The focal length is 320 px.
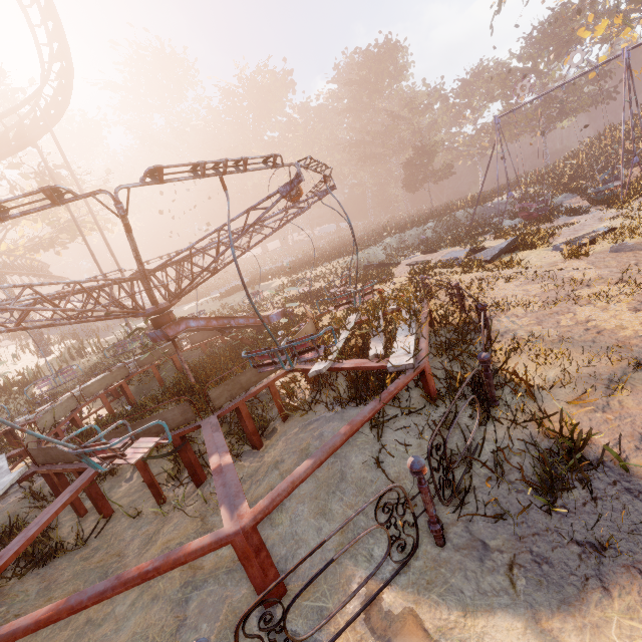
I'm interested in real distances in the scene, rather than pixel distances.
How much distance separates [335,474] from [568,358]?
12.0 ft

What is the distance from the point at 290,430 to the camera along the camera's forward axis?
549cm

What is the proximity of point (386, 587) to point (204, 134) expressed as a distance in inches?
2805

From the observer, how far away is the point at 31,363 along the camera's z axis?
886 inches

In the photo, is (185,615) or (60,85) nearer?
(185,615)

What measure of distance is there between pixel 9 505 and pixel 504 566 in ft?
30.3

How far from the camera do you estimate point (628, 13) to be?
32375 millimetres

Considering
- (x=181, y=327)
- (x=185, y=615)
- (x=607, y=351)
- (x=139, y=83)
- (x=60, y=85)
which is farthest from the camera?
(x=139, y=83)

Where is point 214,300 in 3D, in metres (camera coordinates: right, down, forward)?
(-8.71, -1.68, 26.16)

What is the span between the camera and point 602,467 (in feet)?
9.86

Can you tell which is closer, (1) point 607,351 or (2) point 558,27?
(1) point 607,351

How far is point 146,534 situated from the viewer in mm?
5070

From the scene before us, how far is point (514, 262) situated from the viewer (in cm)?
1116

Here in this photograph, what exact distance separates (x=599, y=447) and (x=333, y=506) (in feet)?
9.46

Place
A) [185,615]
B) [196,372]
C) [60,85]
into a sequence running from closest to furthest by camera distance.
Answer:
[185,615] → [196,372] → [60,85]

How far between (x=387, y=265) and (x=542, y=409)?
1568cm

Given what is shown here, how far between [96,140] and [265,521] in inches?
2558

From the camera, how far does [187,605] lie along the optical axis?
11.0ft

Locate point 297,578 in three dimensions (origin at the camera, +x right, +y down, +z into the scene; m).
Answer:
(-0.24, 2.60, 3.24)

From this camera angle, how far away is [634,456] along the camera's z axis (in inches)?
117

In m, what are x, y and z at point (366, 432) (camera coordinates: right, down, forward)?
(0.67, 1.64, 4.71)

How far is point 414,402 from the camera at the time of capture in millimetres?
4984

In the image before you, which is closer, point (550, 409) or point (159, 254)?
point (550, 409)
